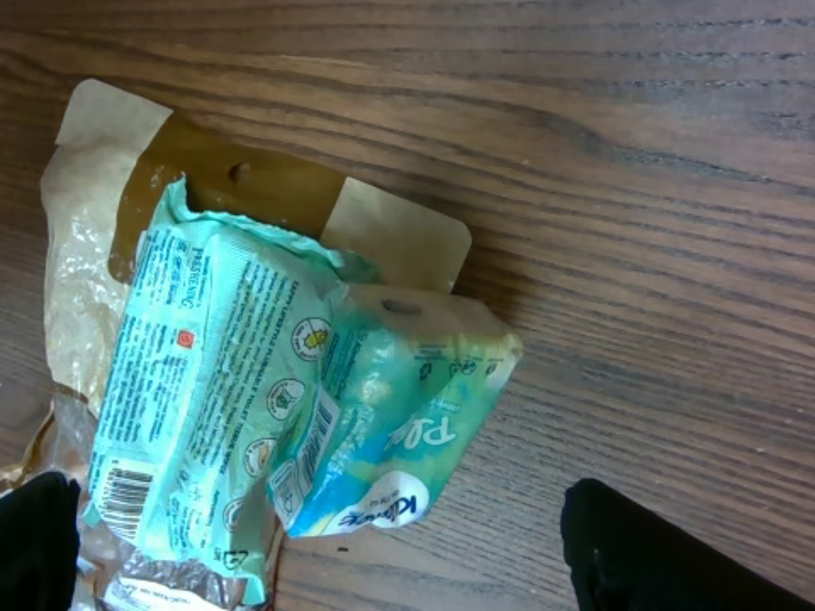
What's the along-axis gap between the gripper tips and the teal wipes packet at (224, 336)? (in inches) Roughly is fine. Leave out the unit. 3
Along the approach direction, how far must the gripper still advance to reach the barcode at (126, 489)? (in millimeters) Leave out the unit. 63
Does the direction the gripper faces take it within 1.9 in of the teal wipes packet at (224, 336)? yes
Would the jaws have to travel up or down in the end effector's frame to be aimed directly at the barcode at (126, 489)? down
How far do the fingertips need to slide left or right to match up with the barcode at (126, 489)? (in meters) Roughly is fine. left by 0.07
